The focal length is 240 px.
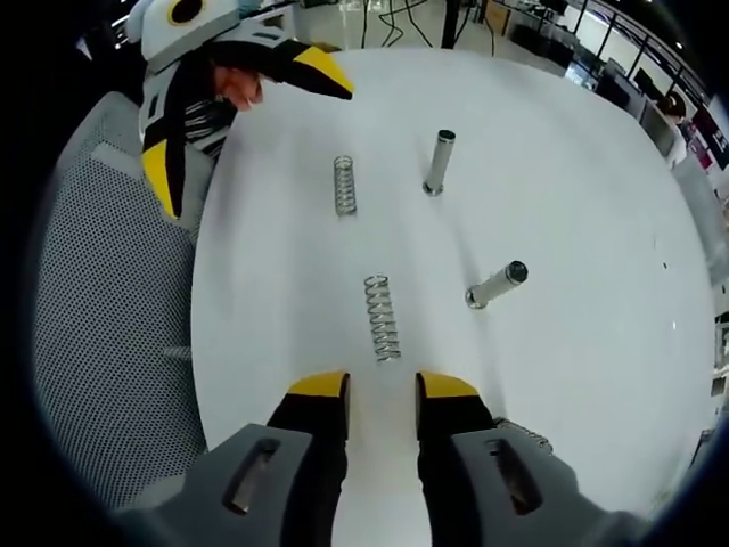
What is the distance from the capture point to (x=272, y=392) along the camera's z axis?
0.444 ft

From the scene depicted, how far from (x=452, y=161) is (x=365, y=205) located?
93mm

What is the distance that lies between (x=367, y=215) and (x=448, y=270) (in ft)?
0.232

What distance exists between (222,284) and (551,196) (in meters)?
0.305

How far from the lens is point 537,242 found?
0.166 metres

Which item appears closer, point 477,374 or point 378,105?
point 477,374

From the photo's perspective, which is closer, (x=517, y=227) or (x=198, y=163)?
(x=517, y=227)

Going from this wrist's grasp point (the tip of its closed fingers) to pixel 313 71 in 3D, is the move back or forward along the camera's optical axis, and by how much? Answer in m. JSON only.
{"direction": "back", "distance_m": 0.020}

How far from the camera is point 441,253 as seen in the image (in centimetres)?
16.5

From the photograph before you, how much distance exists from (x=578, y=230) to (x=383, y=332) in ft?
0.681

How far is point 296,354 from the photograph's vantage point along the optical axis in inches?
5.67

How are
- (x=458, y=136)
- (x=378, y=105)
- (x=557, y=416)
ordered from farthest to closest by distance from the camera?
1. (x=378, y=105)
2. (x=458, y=136)
3. (x=557, y=416)

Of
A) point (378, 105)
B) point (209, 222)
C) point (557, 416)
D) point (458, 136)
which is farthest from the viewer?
point (378, 105)

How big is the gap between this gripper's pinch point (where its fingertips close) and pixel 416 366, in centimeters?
2.6

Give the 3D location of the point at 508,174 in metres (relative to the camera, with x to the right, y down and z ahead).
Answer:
(0.127, -0.089, 0.190)

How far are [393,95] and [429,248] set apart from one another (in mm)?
208

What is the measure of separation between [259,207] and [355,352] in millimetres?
141

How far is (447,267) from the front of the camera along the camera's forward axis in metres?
0.161

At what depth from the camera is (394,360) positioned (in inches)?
5.57

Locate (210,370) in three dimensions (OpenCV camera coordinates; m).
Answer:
(-0.124, 0.076, 0.140)

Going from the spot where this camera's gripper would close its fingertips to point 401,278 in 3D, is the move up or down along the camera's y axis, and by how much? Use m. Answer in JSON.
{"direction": "up", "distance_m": 0.056}

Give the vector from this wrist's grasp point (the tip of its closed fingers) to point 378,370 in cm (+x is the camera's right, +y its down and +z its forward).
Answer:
(-0.1, 0.1, 1.4)

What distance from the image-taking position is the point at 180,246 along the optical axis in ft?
0.590

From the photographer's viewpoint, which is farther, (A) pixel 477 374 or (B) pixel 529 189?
(B) pixel 529 189

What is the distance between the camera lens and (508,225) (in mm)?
171

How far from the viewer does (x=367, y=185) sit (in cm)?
18.6

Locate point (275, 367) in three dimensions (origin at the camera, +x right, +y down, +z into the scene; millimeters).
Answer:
(-66, 65, 141)
